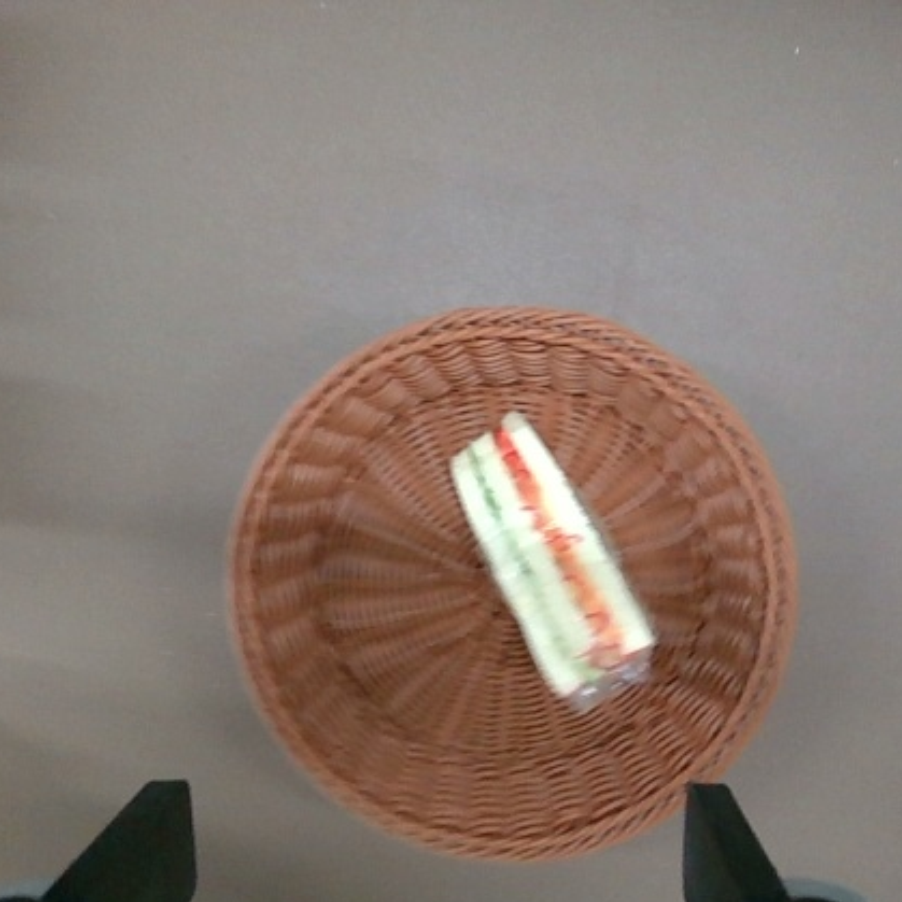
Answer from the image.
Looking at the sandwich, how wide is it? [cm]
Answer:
5.2 cm
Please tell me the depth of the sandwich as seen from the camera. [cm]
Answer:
38.3 cm
